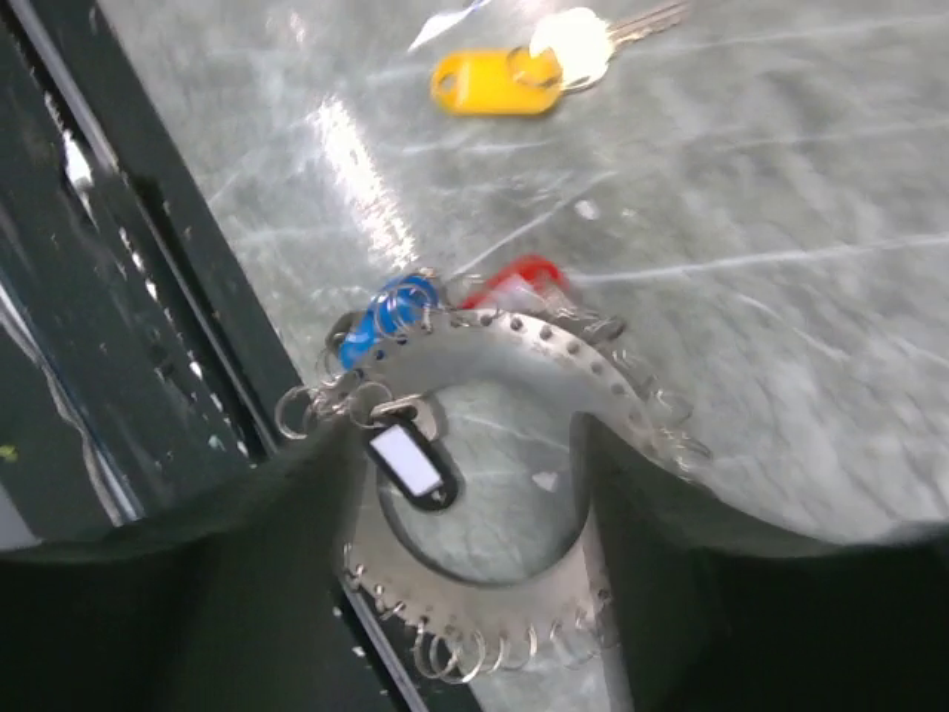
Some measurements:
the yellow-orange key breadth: 0.023 m
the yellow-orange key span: 0.047 m
